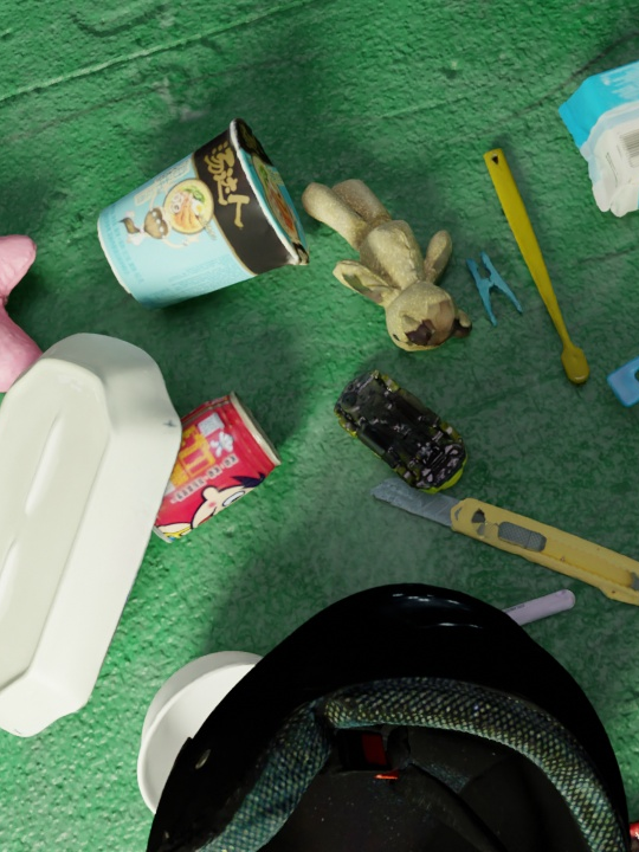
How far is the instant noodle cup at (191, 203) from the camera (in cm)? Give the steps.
Opposite edges: (120, 286), (283, 180)
Physical size ≈ 13.6 cm
Apparent size = sqrt((283 - 120)^2 + (286 - 180)^2) = 194 px
Focal length ≈ 1090 px
Distance from the camera = focal length * physical size / apparent size = 1090 * 13.6 / 194 = 76.4 cm
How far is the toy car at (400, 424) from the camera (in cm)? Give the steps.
Opposite edges: (347, 384), (457, 481)
Physical size ≈ 10.0 cm
Apparent size = sqrt((457 - 347)^2 + (481 - 384)^2) = 147 px
Distance from the camera = focal length * physical size / apparent size = 1090 * 10.0 / 147 = 74.1 cm
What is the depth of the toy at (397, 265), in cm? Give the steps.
Opposite edges: (356, 179), (430, 350)
Physical size ≈ 13.1 cm
Apparent size = sqrt((430 - 356)^2 + (350 - 179)^2) = 186 px
Distance from the camera = focal length * physical size / apparent size = 1090 * 13.1 / 186 = 76.8 cm
